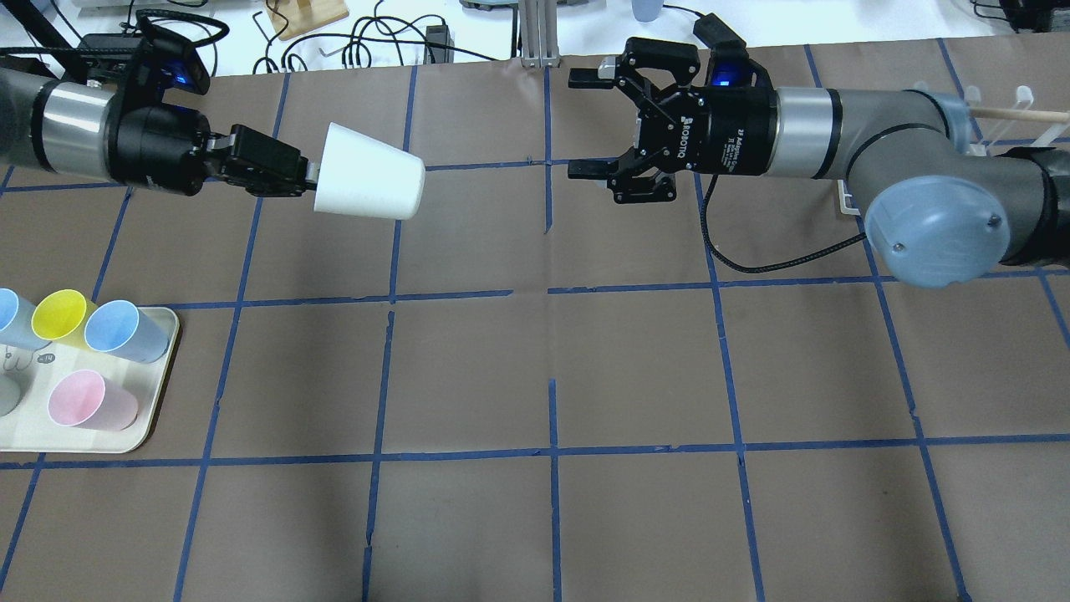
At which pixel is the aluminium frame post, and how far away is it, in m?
(538, 17), 0.970 m
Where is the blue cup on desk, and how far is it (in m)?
(645, 11), 1.187 m
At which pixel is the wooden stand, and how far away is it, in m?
(302, 16), 1.258 m
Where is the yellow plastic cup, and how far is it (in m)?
(61, 316), 0.857 m
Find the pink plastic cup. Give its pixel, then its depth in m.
(84, 399), 0.813 m
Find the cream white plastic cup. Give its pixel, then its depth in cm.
(12, 383), 85.5 cm
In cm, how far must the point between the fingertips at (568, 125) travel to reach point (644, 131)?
6.8
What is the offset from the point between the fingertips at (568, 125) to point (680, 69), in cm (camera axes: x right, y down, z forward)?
8.5, -2.6, -6.2
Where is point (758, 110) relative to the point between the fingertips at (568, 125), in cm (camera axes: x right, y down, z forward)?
15.0, 0.4, -5.3
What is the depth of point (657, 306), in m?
0.865
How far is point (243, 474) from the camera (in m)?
0.797
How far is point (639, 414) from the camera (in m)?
0.801
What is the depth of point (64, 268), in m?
0.950
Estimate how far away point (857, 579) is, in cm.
70.5
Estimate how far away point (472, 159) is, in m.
0.994
